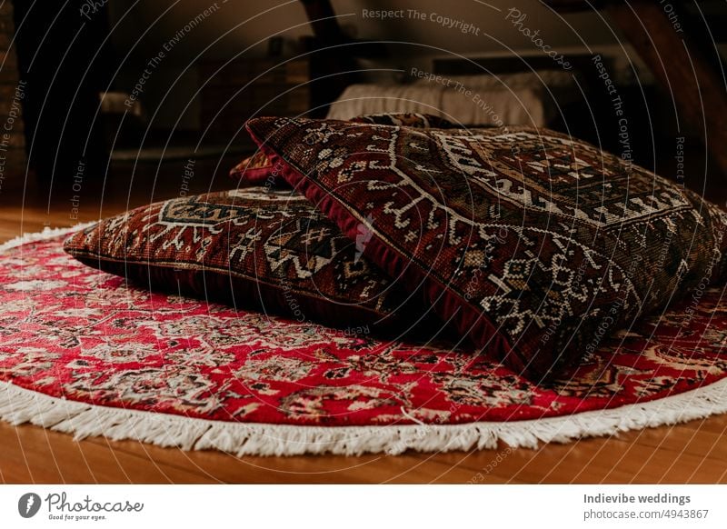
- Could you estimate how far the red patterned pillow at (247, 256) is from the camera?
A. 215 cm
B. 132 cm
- B.
